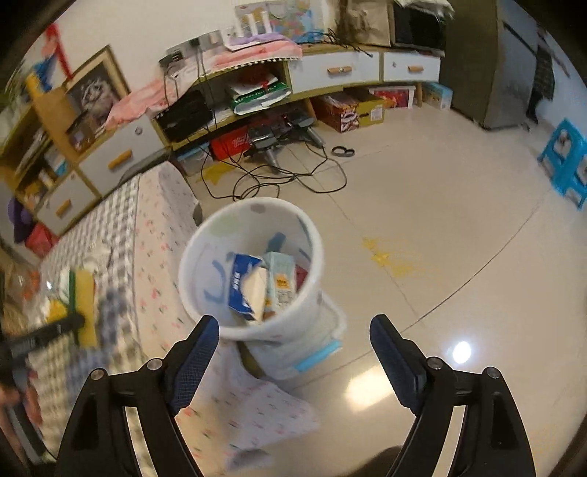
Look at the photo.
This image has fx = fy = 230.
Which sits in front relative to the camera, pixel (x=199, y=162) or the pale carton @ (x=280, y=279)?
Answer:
the pale carton @ (x=280, y=279)
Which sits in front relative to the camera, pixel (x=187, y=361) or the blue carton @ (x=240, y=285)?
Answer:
pixel (x=187, y=361)
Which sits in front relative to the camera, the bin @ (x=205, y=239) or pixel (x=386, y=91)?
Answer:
the bin @ (x=205, y=239)
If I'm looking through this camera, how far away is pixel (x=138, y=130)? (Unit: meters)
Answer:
roughly 0.582 meters
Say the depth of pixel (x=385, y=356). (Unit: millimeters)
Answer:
roughly 87 millimeters
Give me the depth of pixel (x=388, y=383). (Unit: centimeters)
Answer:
roughly 42.0 centimeters
